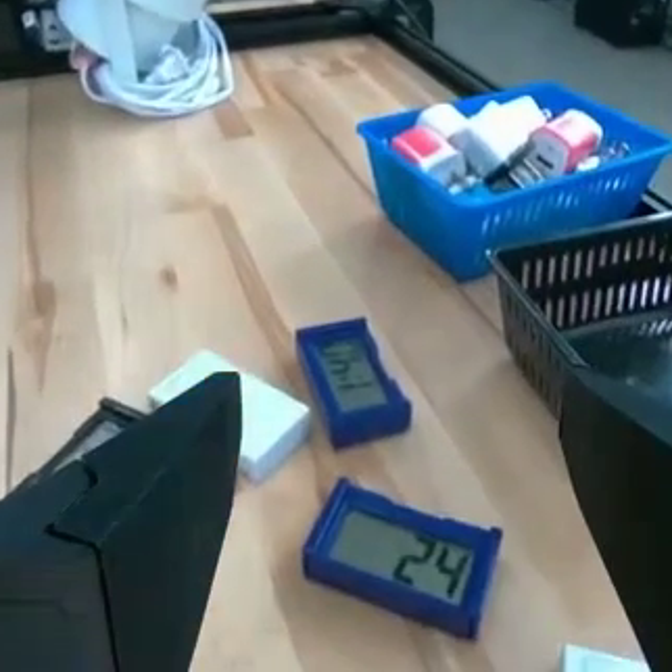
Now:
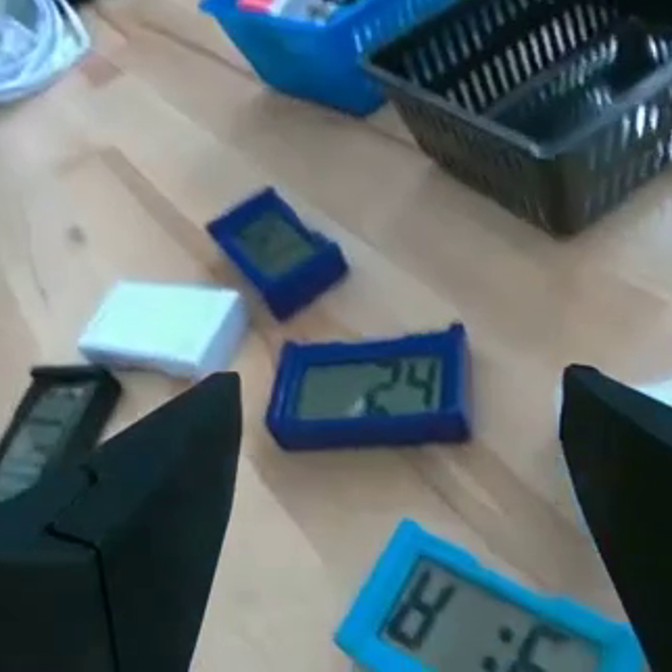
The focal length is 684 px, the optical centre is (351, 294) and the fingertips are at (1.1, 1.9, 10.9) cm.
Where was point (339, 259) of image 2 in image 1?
[406, 418]
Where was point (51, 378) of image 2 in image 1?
[112, 412]
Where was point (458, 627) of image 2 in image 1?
out of view
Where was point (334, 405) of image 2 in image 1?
[366, 557]
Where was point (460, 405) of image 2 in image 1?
[478, 608]
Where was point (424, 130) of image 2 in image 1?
[516, 329]
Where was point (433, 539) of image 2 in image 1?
out of view
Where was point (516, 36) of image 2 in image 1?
[622, 278]
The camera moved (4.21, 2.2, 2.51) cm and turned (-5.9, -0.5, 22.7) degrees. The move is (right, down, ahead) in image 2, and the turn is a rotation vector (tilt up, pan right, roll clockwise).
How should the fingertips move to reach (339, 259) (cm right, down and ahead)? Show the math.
In image 1: (406, 418)
Lens distortion: small
Without the rotation = (406, 418) rotated by (5.9, 0.5, -22.7) degrees = (441, 317)
Disparity in x = 441 − 339 = 102 px
Pixels from centre = 441 − 351 = 90 px
Depth = (focal length × move right − pixels from centre × move ahead) ÷ disparity = (684 × 4.21 − 90 × 2.51) ÷ 102 = (2879.64 − 225.9) ÷ 102 = 2653.74 ÷ 102 = 26.0 cm
Right of the camera = (x − centre x) × depth ÷ focal length = (339 − 351) × 26.0 ÷ 684 = -0.5 cm
Down from the camera = (y − centre y) × depth ÷ focal length = (259 − 294) × 26.0 ÷ 684 = -1.3 cm
Offset = (right, down, depth) − fingertips = (-0.5, -1.3, 26.0) − (1.1, 1.9, 10.9) = (-1.6, -3.2, 15.1) cm
Between the fingers? no
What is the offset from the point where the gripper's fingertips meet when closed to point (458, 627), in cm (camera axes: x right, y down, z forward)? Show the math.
In image 1: out of view, so can't triangulate
Depth ≈ 15.7 cm
Right of the camera = (x − centre x) × depth ÷ focal length = (458 − 351) × 15.7 ÷ 684 = 2.5 cm
Down from the camera = (y − centre y) × depth ÷ focal length = (627 − 294) × 15.7 ÷ 684 = 7.6 cm
Offset = (right, down, depth) − fingertips = (2.5, 7.6, 15.7) − (1.1, 1.9, 10.9) = (1.4, 5.7, 4.8) cm
Between the fingers? no
